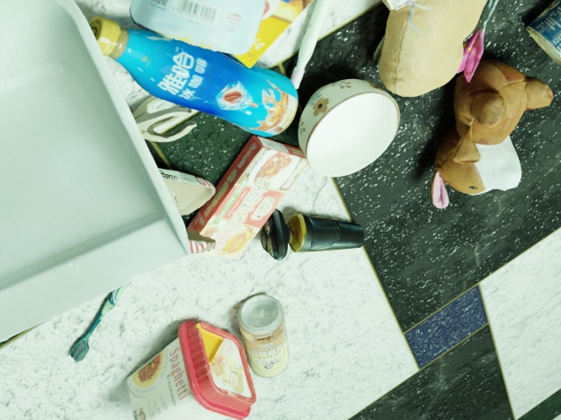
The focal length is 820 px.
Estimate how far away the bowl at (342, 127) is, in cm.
88.7
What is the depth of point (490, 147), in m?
0.94
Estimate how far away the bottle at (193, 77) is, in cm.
74.9
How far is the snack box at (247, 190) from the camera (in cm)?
91.6
